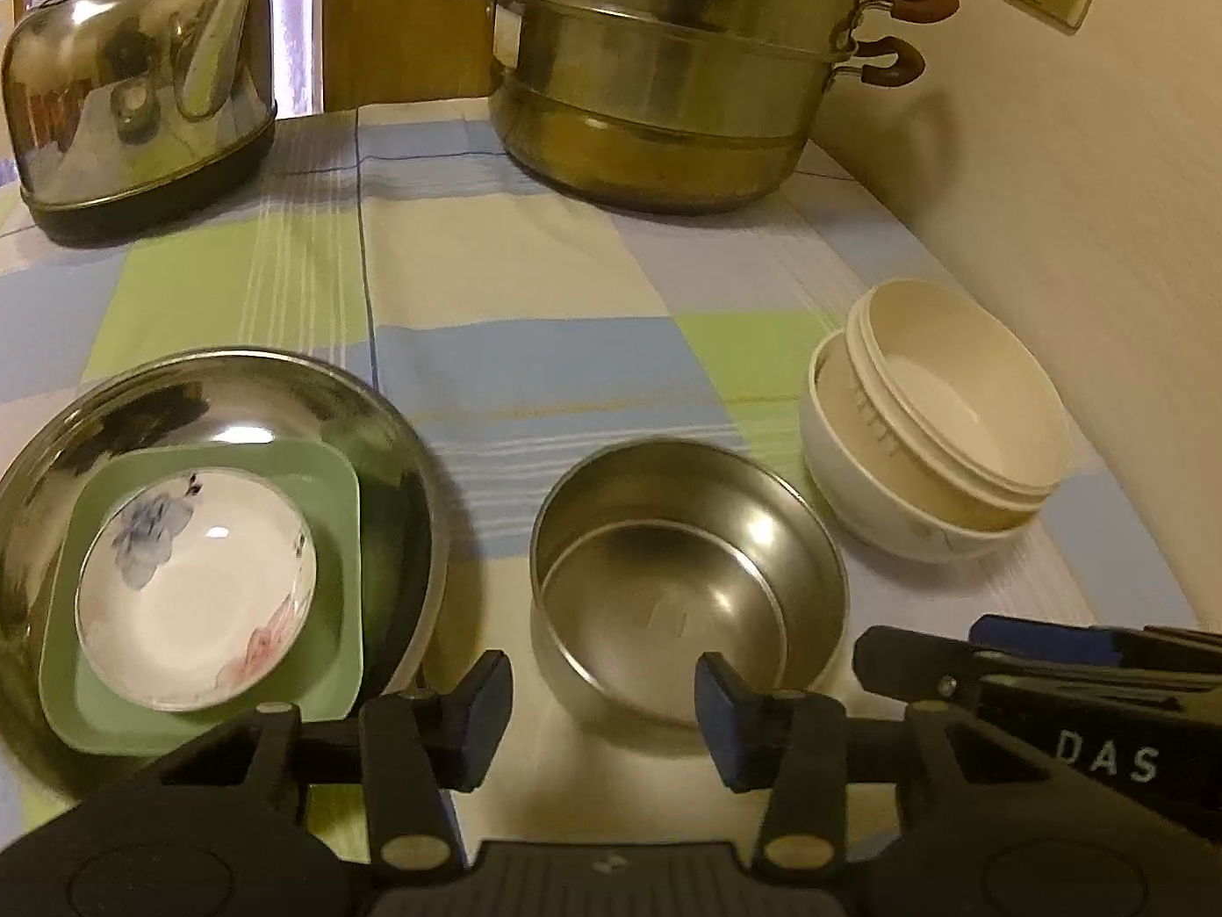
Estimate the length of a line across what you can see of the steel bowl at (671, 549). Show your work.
Physical span ≈ 11.6 cm
Opposite edges: (533, 589), (844, 573)
Span in pixels = √((844 - 533)² + (589 - 573)²) = 311 px
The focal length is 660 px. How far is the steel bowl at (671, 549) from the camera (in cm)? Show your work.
Distance from the camera = focal length × physical span / span in pixels = 660 × 11.6 / 311 = 24.6 cm
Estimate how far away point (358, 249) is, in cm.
36.3
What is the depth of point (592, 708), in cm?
20.4
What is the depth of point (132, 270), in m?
0.325
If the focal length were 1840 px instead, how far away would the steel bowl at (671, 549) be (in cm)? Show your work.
Distance from the camera = focal length × physical span / span in pixels = 1840 × 11.6 / 311 = 68.6 cm
